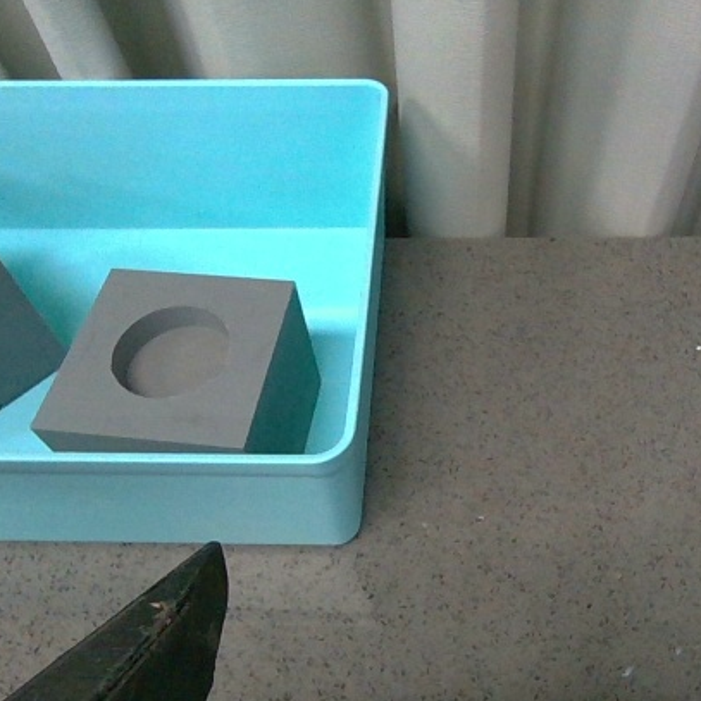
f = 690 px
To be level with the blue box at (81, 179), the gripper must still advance 359mm.
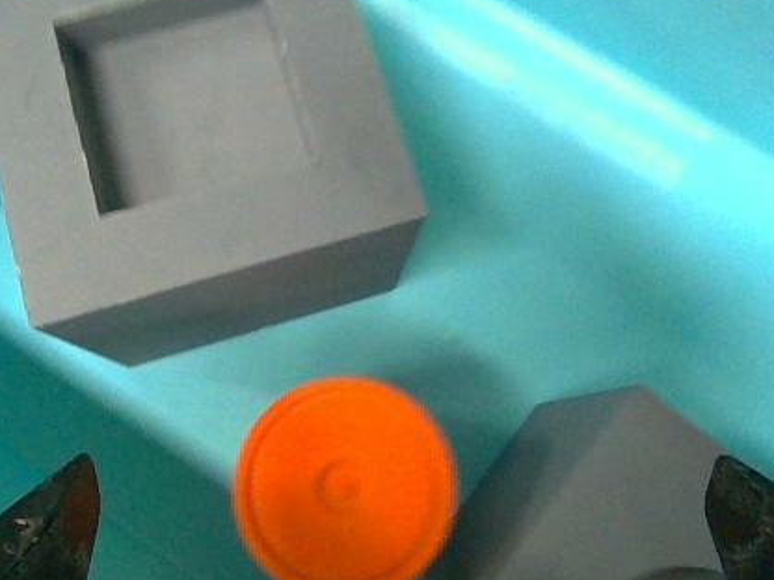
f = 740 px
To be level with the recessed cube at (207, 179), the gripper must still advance 87mm.
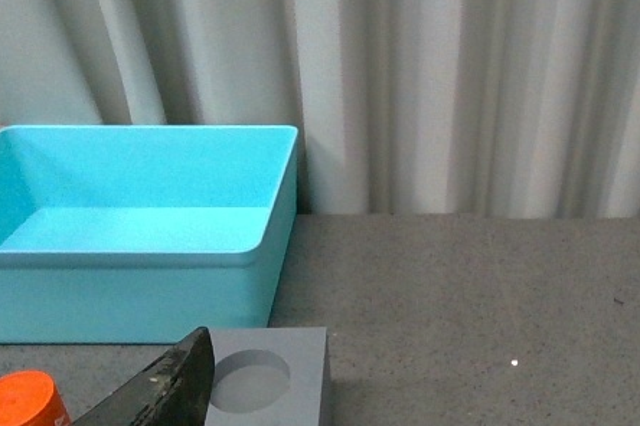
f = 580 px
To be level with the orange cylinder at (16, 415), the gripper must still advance 124mm.
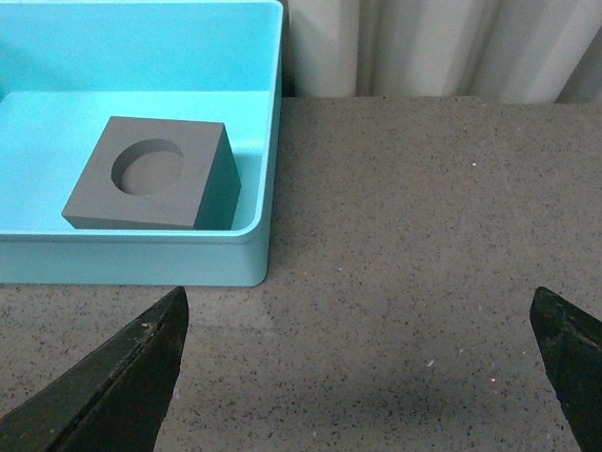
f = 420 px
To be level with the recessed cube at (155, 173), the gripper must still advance 195mm.
